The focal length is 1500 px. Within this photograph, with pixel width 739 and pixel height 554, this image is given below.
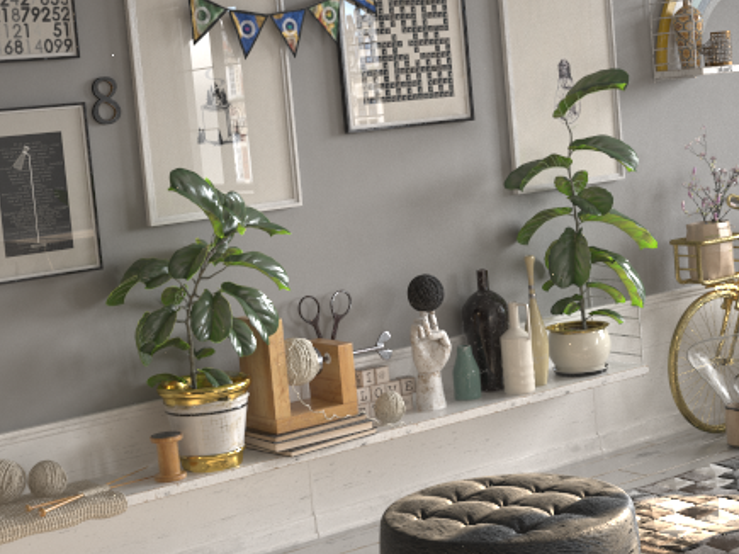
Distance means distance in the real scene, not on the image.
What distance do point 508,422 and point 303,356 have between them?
3.95 ft

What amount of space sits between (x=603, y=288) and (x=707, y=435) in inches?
36.1

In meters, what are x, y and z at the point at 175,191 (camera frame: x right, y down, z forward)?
(-0.57, -0.25, 4.42)

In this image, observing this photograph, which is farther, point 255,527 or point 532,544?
point 255,527

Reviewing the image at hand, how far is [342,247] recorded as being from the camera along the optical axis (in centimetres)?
532

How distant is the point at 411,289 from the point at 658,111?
1.56 meters

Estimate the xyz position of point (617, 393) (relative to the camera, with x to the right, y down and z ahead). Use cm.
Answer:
(101, 47, 614)

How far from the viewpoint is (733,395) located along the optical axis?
5882 millimetres

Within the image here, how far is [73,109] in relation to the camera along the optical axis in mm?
4687

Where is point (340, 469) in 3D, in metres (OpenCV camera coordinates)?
(-0.10, 0.68, 5.36)

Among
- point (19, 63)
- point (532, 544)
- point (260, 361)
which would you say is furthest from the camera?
point (260, 361)

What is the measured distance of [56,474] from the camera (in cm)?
455

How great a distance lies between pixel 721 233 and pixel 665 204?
290 mm

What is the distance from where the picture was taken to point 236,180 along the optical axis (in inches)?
198

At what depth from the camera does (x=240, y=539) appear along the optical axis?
5.12 meters

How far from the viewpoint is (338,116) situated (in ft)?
17.4

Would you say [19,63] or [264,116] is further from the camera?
[264,116]

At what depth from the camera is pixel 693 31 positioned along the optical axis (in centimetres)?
596

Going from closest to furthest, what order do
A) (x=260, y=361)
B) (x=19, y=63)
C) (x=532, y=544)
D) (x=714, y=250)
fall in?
(x=532, y=544) < (x=19, y=63) < (x=260, y=361) < (x=714, y=250)

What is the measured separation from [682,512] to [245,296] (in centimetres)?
167

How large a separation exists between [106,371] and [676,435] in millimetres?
2595

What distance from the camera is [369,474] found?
543 centimetres

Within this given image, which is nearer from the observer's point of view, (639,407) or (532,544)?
(532,544)
